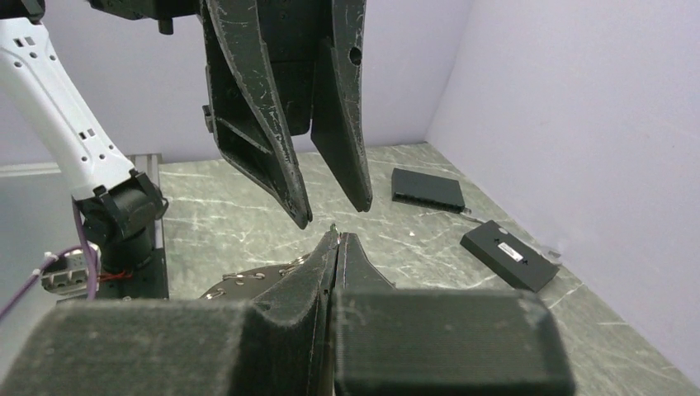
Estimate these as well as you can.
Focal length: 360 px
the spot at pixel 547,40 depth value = 28.0 inches.
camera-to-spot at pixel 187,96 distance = 27.9 inches.
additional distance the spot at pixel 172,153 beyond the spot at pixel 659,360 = 7.7 inches.
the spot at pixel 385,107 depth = 37.0 inches.
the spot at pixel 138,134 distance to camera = 28.2 inches.
